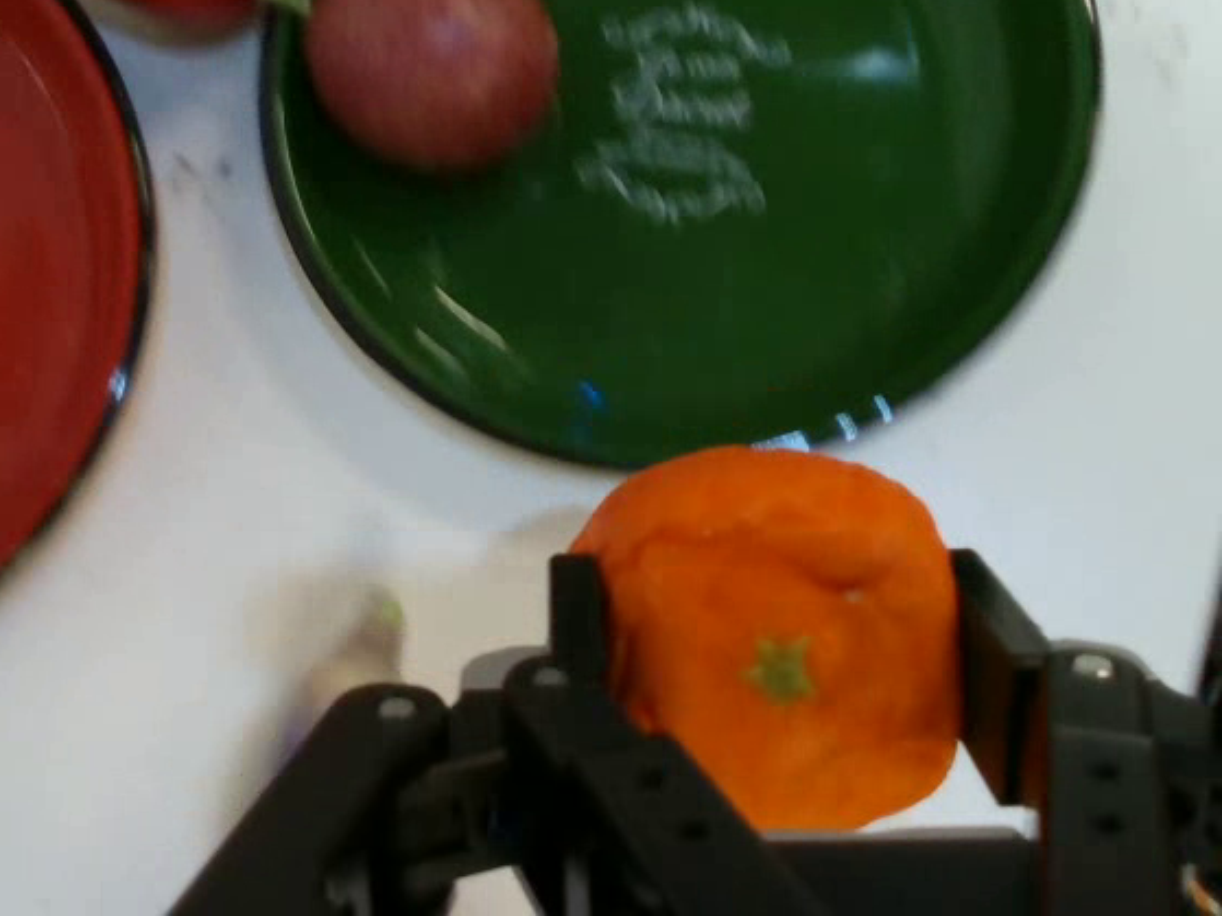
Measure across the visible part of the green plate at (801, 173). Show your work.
Physical size ≈ 21.5 cm
Opposite edges: (269, 166), (1085, 166)
Size in the image = 1085 − 269 = 816 px
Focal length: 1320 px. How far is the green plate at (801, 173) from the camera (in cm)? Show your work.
Depth = focal length × physical size ÷ size in the image = 1320 × 21.5 ÷ 816 = 34.8 cm
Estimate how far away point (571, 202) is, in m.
0.380
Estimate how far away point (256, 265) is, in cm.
38.3
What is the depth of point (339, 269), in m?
0.355
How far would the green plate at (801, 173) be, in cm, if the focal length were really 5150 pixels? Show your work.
Depth = focal length × physical size ÷ size in the image = 5150 × 21.5 ÷ 816 = 135.7 cm
